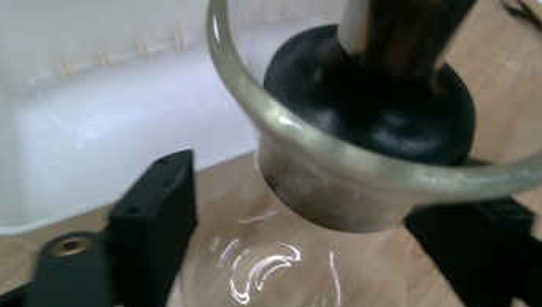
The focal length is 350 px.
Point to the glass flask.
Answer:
(377, 121)

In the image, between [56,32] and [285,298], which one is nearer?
[285,298]

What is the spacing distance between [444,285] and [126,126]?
0.199 meters

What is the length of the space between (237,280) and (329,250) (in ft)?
0.162

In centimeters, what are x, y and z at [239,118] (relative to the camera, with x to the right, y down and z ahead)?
(-2.0, -2.2, 21.8)

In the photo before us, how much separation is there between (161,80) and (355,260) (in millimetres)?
164

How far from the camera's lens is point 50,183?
0.183 m

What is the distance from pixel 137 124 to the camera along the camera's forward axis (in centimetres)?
20.9

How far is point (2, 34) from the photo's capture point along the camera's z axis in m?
0.187

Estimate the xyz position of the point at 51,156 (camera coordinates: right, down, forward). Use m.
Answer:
(-0.123, 0.002, 0.192)

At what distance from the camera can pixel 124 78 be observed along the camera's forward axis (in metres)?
0.226

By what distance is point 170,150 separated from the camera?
0.202 metres

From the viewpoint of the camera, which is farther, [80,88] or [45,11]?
[80,88]

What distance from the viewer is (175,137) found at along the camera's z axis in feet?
0.677

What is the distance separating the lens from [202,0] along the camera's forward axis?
0.774 ft

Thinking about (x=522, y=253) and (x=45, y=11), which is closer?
(x=522, y=253)

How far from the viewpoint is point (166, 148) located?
20.2cm

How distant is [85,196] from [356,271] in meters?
0.147
